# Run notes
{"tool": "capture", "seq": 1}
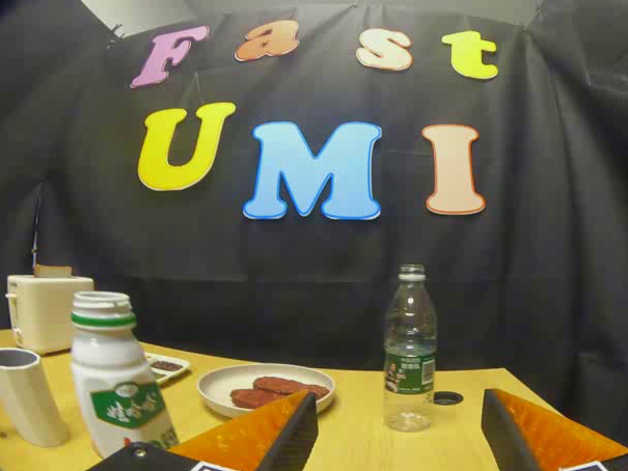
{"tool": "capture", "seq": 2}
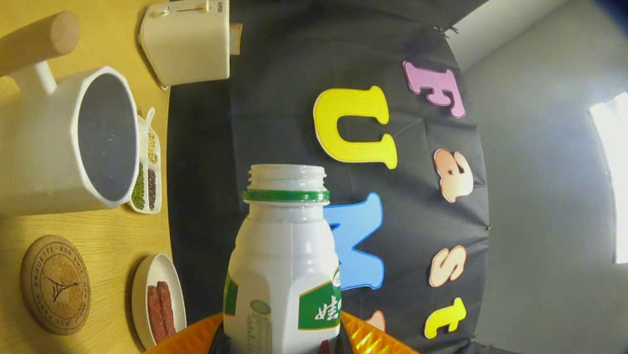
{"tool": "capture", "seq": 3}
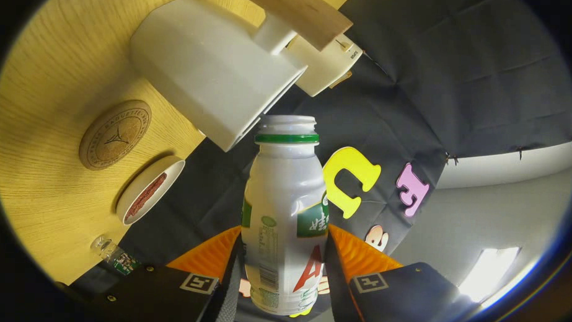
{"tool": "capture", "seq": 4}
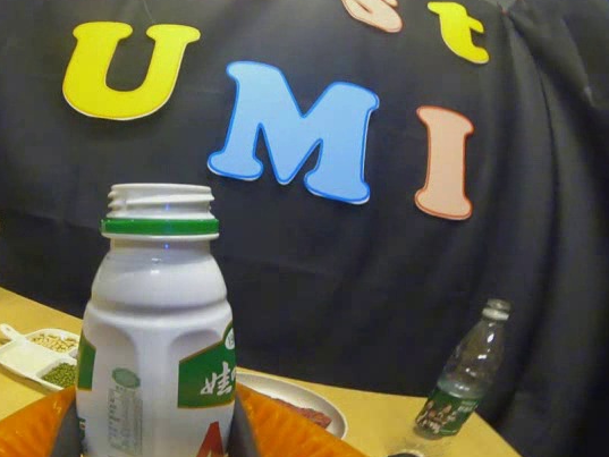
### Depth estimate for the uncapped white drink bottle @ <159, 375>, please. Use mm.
89

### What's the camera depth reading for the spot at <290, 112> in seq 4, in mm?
780

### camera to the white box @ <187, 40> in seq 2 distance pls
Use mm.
410

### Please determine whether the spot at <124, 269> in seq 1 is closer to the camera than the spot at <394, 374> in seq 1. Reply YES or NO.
NO

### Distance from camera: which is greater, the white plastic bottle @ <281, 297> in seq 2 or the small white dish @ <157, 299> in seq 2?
small white dish

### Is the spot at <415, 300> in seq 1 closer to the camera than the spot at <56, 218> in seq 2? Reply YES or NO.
NO

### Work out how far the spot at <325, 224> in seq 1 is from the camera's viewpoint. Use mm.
846

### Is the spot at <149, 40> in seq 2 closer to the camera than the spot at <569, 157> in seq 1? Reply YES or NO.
YES

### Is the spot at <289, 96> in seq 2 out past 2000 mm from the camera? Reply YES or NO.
NO

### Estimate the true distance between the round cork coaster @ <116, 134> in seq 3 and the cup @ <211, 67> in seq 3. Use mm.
145

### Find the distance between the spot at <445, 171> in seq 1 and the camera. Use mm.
818

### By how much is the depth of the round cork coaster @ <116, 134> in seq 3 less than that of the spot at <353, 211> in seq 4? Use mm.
638

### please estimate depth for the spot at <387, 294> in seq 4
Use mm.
790

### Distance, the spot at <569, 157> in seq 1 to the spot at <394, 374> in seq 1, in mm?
774

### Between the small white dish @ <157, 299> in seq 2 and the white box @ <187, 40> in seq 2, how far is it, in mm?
510

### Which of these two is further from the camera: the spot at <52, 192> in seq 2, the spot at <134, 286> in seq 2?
spot at <134, 286> in seq 2

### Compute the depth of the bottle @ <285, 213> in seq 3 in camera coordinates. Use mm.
102

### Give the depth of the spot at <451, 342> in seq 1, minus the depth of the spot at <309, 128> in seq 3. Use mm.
638

